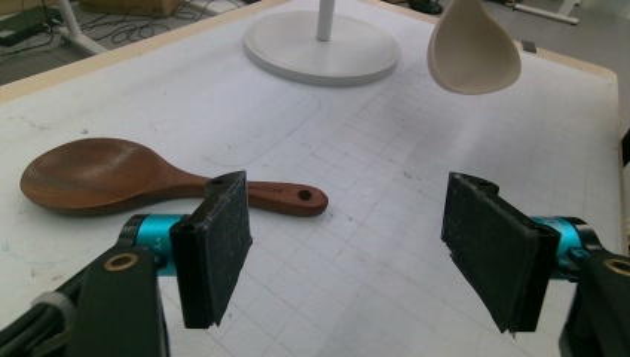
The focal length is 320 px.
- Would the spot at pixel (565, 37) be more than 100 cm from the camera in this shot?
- Yes
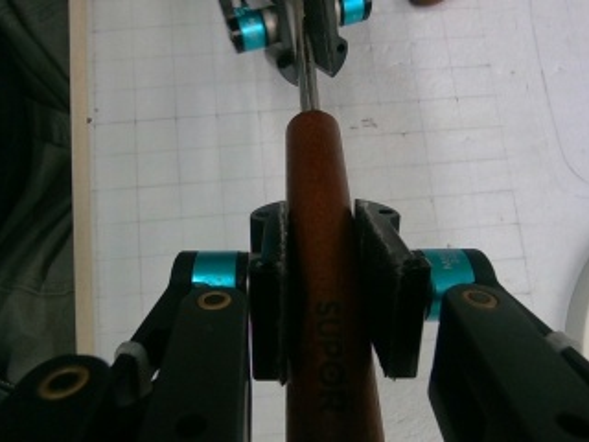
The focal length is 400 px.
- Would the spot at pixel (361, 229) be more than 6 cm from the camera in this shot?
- Yes
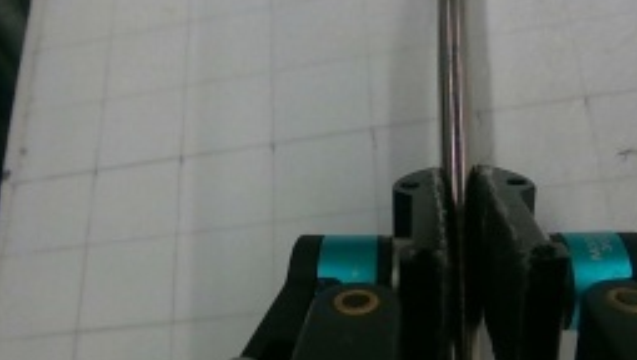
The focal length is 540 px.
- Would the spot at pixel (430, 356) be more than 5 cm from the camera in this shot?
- Yes
